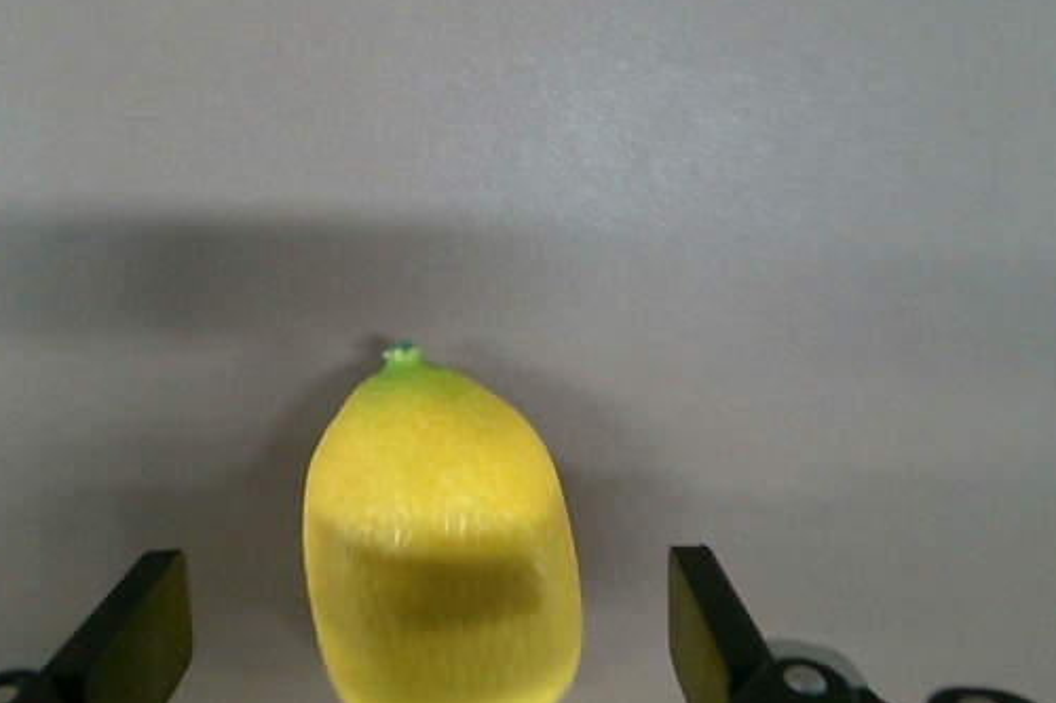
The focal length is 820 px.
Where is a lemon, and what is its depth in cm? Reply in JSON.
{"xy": [434, 528], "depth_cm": 15.9}
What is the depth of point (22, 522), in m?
0.211
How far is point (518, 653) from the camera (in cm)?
16.1
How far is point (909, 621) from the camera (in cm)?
22.0
